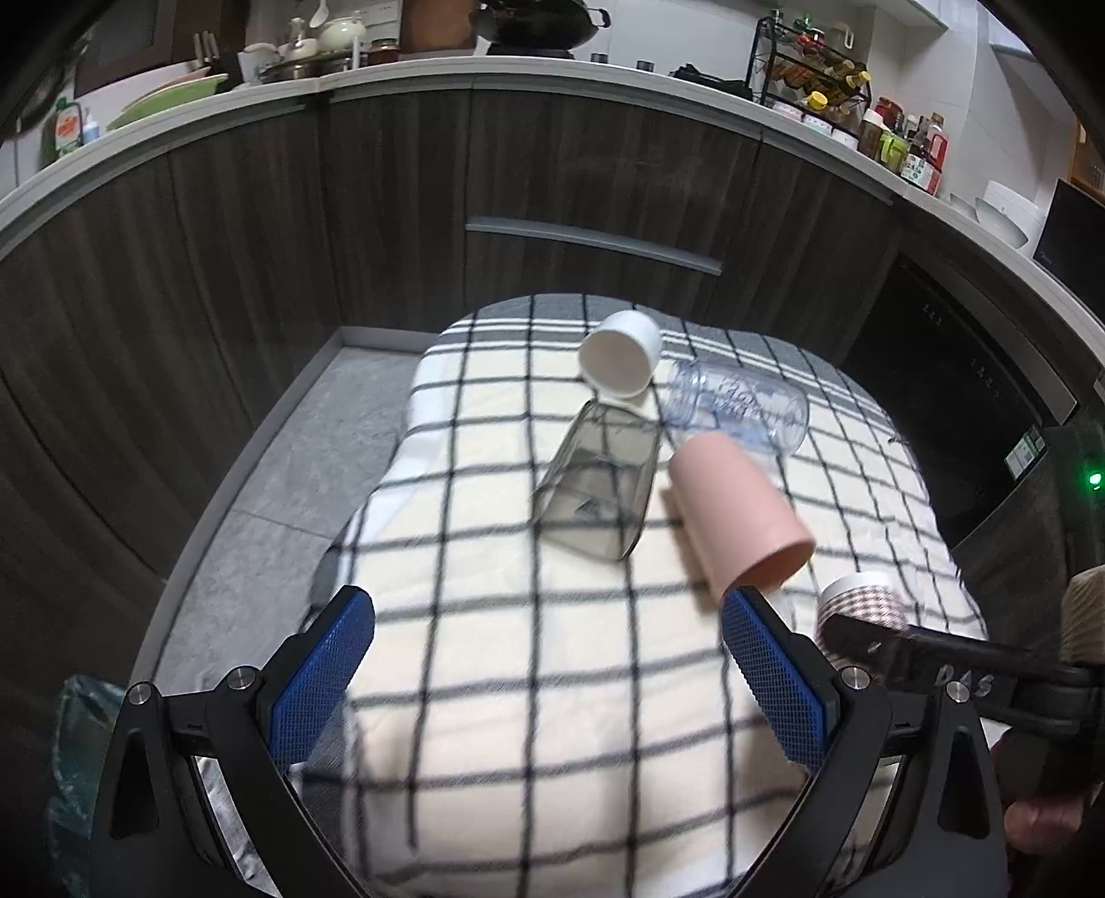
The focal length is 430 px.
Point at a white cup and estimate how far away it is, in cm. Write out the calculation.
Position in the image: (619, 354)
Edge pixels: (597, 328), (650, 381)
Size in pixels = √((650 - 597)² + (381 - 328)²) = 75 px
Real size ≈ 6.5 cm
Distance = focal length · real size / size in pixels = 430 · 6.5 / 75 = 37.3 cm
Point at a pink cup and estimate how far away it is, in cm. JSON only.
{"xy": [746, 535], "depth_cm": 22.7}
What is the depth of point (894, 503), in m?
0.34
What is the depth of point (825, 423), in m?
0.41
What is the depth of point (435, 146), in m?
0.71
